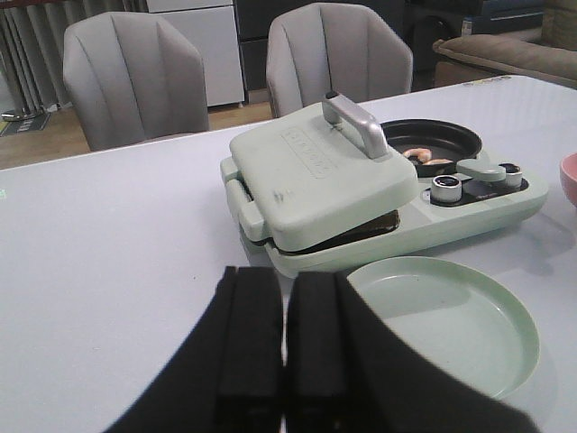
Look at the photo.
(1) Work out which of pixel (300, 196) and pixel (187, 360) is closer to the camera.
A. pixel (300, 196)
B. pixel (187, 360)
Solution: B
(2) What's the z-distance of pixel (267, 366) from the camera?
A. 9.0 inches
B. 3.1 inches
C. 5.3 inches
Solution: B
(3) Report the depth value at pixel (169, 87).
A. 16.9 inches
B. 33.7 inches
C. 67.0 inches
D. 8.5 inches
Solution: C
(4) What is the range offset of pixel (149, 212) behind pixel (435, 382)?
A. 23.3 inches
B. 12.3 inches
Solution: A
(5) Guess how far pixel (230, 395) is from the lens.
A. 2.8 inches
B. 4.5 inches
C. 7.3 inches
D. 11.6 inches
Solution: A
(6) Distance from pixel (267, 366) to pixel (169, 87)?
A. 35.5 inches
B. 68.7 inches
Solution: B
